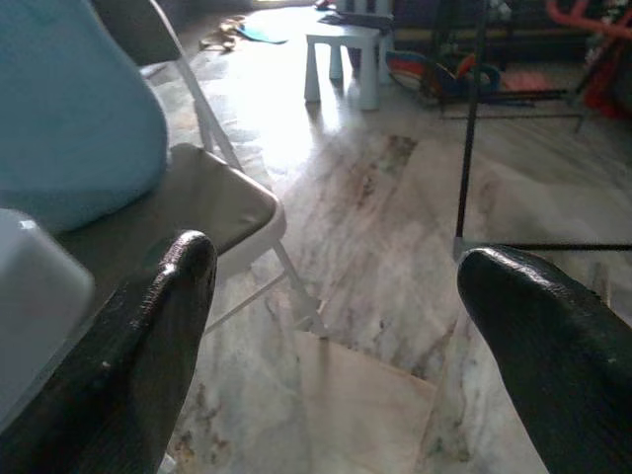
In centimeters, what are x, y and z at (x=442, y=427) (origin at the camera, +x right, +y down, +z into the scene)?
(23.6, 36.1, 77.2)

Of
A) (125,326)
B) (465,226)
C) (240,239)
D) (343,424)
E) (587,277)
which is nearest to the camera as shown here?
(125,326)

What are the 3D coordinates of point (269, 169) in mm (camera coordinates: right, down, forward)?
(-173, -237, 1368)

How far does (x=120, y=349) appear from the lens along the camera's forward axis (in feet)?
0.194

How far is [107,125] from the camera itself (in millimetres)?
600

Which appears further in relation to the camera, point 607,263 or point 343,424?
point 607,263

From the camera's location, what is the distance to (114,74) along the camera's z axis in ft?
1.929

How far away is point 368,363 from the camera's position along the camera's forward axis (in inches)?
34.22

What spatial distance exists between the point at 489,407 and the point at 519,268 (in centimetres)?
83.1

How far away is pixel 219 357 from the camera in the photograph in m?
0.899

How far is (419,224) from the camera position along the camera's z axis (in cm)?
113.9

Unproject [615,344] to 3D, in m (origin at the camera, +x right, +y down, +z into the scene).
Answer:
(0.045, 0.016, 0.061)

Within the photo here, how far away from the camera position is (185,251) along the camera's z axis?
0.282 feet

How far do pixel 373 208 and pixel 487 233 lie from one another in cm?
32.3

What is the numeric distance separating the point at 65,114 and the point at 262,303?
58.5 centimetres

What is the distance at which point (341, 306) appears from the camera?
3.188ft

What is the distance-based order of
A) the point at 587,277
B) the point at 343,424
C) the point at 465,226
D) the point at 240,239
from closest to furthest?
the point at 240,239 < the point at 343,424 < the point at 587,277 < the point at 465,226

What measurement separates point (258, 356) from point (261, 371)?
0.036m

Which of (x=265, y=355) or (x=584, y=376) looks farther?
(x=265, y=355)

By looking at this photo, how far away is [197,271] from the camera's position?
8.7cm

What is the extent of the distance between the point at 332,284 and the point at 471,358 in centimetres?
36.2

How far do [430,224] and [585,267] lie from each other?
392 mm

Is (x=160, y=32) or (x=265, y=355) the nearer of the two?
(x=160, y=32)
